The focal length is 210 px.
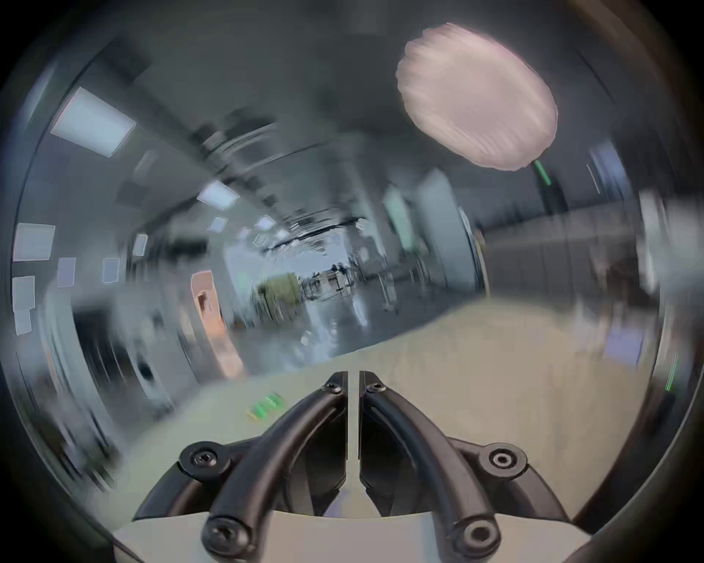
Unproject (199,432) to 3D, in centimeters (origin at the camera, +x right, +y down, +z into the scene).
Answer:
(-58.8, 58.0, 52.0)

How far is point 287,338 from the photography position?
3536mm

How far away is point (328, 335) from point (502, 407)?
288.9cm

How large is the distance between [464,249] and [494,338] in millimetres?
2431

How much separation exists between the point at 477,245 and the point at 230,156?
144.22 inches

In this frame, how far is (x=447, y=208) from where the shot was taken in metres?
2.883

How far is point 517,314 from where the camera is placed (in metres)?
0.828

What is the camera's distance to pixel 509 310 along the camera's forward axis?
0.917 meters

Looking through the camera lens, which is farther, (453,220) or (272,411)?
(453,220)

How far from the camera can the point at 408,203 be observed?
431.6 cm

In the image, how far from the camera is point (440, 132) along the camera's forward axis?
3.504ft

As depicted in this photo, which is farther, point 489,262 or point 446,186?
point 446,186

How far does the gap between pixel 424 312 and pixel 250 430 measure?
2693 mm

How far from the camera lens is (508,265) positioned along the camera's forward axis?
1002 mm

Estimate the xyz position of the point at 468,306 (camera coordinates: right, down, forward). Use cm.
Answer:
(74.8, 15.6, 120.5)

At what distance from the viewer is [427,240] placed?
4030mm

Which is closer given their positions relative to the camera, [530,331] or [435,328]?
[530,331]

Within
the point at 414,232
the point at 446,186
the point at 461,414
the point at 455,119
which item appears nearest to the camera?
the point at 461,414

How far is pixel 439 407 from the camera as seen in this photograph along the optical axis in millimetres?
513

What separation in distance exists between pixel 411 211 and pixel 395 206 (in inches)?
14.29

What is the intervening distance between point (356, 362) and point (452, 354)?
45.3 centimetres

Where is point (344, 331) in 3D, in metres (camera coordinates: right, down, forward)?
(-0.124, 0.752, 3.133)

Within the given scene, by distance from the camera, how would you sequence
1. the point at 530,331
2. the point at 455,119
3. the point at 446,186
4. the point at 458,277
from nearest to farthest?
the point at 530,331
the point at 455,119
the point at 446,186
the point at 458,277
